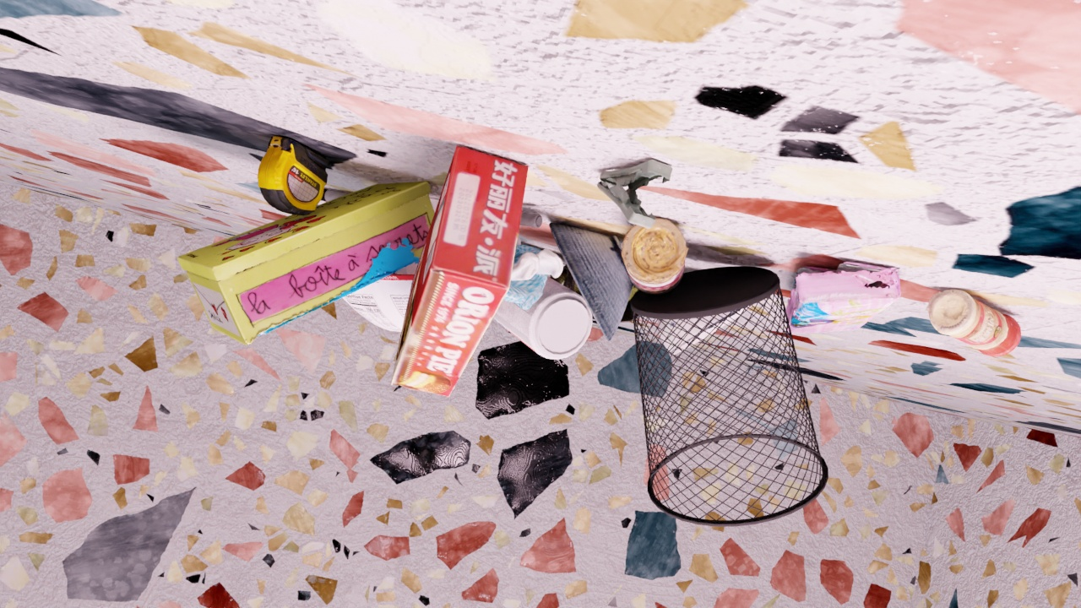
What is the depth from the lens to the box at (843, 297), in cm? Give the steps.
Opposite edges: (786, 307), (900, 290)
Physical size across the view ≈ 11.2 cm
Apparent size = √((900 - 786)² + (307 - 290)²) = 115 px
Focal length ≈ 770 px
Distance = focal length · physical size / apparent size = 770 · 11.2 / 115 = 75.0 cm
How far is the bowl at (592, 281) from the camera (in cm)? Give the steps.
Opposite edges: (551, 222), (610, 340)
Physical size across the view ≈ 13.5 cm
Apparent size = √((610 - 551)² + (340 - 222)²) = 132 px
Distance = focal length · physical size / apparent size = 770 · 13.5 / 132 = 78.8 cm
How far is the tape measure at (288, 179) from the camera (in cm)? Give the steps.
Opposite edges: (291, 138), (291, 214)
Physical size across the view ≈ 7.0 cm
Apparent size = 214 - 138 = 76 px
Distance = focal length · physical size / apparent size = 770 · 7.0 / 76 = 70.9 cm
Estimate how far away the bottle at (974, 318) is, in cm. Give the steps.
Opposite edges: (929, 301), (1019, 343)
Physical size across the view ≈ 8.9 cm
Apparent size = √((1019 - 929)² + (343 - 301)²) = 99 px
Distance = focal length · physical size / apparent size = 770 · 8.9 / 99 = 69.2 cm
